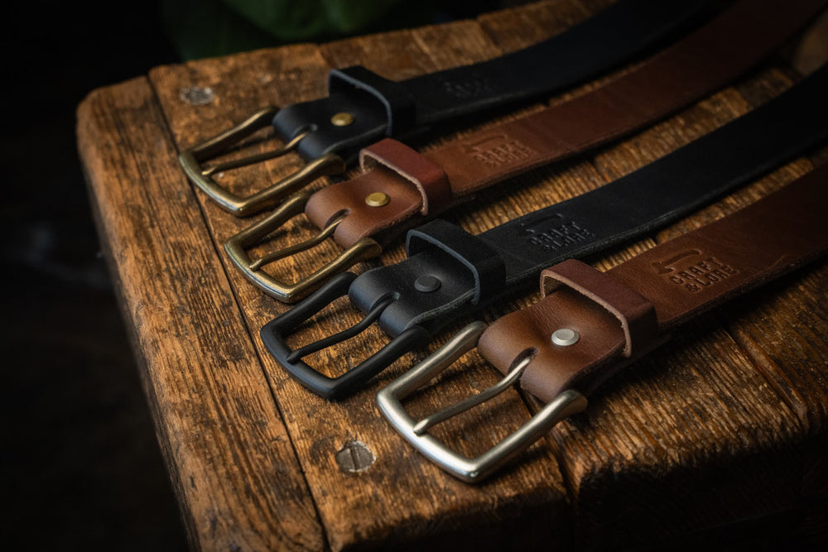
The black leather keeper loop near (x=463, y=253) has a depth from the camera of 40.9 cm.
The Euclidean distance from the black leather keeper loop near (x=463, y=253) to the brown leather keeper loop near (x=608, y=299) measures 4.7 cm.
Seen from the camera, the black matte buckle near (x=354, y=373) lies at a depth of 39.1 cm.
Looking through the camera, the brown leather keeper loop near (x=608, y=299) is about 39.0 cm away.
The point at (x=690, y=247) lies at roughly 43.4 cm from the camera.
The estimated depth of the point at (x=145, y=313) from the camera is 42.8 cm.
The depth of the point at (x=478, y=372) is 40.6 cm.
